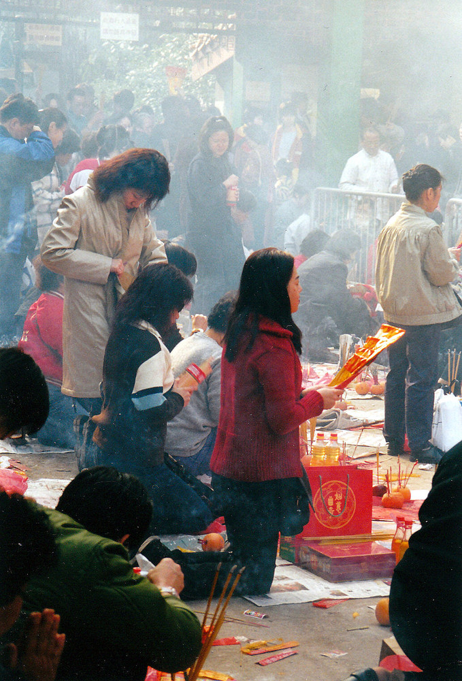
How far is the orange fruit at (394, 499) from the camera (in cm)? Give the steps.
Endpoints: (381, 500), (404, 500)
Physical size ≈ 10.7 cm
Size in pixels = 404 - 381 = 23 px
Focal length ≈ 1580 px
Depth = focal length * physical size / size in pixels = 1580 * 10.7 / 23 = 735.0 cm
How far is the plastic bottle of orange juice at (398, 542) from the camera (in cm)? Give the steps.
Endpoints: (404, 517), (396, 563)
Physical size ≈ 17.4 cm
Size in pixels = sqrt((404 - 396)^2 + (563 - 517)^2) = 47 px
Depth = focal length * physical size / size in pixels = 1580 * 17.4 / 47 = 584.9 cm
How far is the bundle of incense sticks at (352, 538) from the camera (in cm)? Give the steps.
Endpoints: (302, 542), (393, 535)
Physical size ≈ 35.9 cm
Size in pixels = sqrt((393 - 302)^2 + (542 - 535)^2) = 91 px
Depth = focal length * physical size / size in pixels = 1580 * 35.9 / 91 = 623.3 cm
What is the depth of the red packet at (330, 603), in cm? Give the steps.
Endpoints: (312, 602), (343, 601)
Physical size ≈ 10.9 cm
Size in pixels = sqrt((343 - 312)^2 + (602 - 601)^2) = 31 px
Depth = focal length * physical size / size in pixels = 1580 * 10.9 / 31 = 555.5 cm
